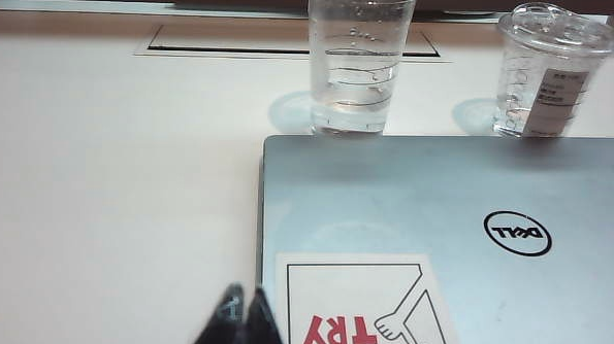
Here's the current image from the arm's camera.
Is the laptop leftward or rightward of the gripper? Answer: right
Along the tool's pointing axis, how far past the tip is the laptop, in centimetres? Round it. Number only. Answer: 18
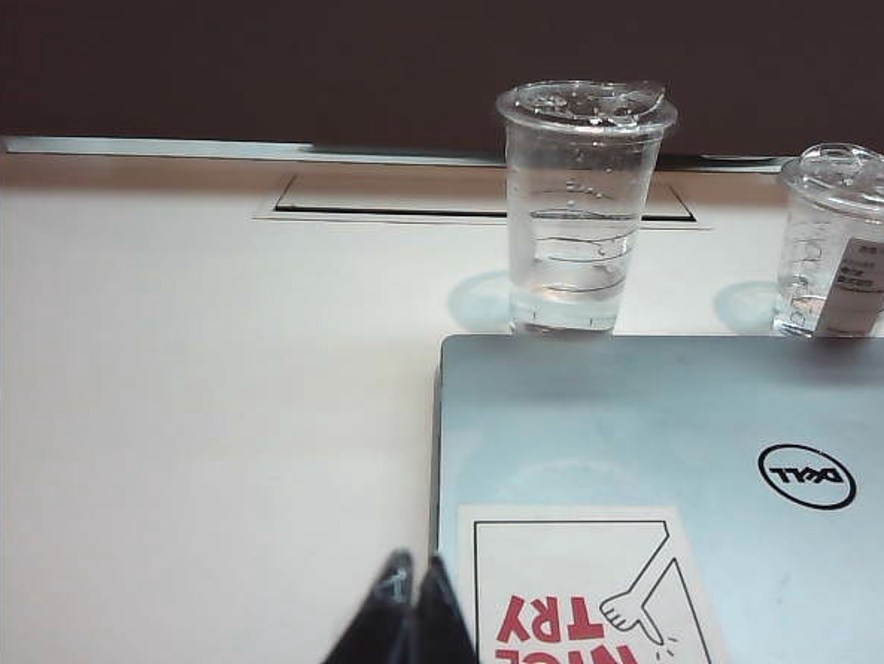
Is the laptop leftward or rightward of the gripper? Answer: right
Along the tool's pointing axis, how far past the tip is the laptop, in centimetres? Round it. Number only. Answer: 18
